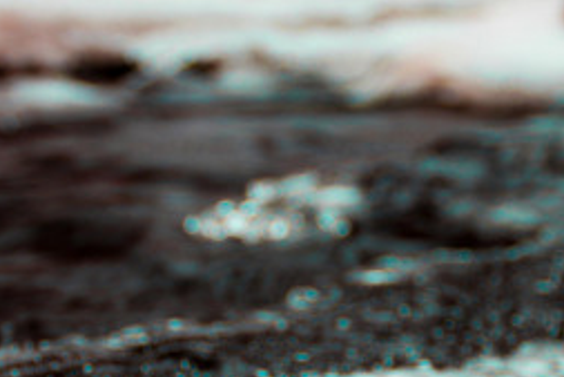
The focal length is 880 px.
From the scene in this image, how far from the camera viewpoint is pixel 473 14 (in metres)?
5.37

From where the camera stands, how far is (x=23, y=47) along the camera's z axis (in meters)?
4.32

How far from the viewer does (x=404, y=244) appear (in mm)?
2012

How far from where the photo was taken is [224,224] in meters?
2.28

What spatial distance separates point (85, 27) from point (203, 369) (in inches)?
137

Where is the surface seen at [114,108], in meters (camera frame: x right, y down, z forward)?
(-0.75, -0.36, 4.08)

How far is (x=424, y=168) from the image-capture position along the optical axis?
2.70m

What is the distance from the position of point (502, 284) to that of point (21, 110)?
109 inches

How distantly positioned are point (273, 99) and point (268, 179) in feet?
5.78

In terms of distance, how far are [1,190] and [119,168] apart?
42 centimetres

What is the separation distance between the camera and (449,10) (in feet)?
18.8

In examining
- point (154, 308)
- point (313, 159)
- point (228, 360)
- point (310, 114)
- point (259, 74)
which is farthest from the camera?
point (259, 74)

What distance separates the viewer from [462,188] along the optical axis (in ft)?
8.13

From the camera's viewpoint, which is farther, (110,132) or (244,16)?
(244,16)

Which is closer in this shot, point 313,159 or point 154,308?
point 154,308

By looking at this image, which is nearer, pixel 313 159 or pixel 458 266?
pixel 458 266

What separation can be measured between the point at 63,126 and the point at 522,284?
244 cm

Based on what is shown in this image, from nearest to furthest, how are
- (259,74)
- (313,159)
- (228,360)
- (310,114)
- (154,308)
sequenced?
(228,360)
(154,308)
(313,159)
(310,114)
(259,74)

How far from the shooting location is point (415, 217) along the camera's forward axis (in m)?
2.23

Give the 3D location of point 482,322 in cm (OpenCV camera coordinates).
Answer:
(33, 22, 145)

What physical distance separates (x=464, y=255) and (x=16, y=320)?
2.98 ft

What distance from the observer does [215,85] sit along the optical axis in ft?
15.5

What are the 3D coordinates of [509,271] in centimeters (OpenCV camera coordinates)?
(45, 16, 172)
